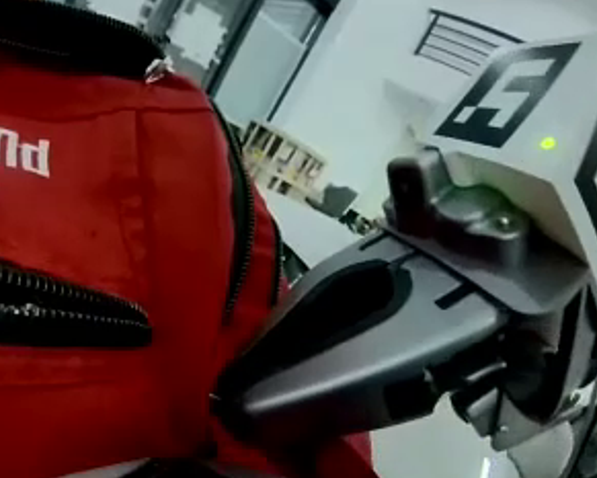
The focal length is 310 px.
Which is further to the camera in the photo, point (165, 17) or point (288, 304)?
point (165, 17)

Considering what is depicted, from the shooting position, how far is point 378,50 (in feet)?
12.983

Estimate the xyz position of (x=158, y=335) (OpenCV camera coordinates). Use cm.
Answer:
(-4.6, 3.3, 9.5)

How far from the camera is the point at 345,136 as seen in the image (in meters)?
4.404

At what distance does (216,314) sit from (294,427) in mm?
51

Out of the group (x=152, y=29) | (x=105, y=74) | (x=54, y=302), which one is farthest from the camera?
(x=152, y=29)

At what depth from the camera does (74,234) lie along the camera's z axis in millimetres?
85

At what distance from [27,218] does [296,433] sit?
0.396 ft

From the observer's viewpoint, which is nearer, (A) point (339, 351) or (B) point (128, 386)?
(B) point (128, 386)

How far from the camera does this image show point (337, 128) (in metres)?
4.235

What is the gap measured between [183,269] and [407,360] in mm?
81

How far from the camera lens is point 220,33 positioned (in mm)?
2905

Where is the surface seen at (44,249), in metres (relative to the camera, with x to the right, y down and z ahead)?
(-0.071, 0.000, 0.069)

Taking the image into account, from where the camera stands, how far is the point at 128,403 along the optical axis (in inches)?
2.77

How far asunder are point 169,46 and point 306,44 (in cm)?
166.4

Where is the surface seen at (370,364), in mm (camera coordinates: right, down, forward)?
(24, 37, 96)

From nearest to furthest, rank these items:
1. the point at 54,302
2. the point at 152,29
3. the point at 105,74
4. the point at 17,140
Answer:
the point at 54,302 → the point at 17,140 → the point at 105,74 → the point at 152,29

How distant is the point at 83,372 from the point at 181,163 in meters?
0.093

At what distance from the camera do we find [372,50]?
3.903 metres

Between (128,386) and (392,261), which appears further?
(392,261)

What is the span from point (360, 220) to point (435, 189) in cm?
548.0

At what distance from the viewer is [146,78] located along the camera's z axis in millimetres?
138

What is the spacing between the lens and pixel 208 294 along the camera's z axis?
11.1cm
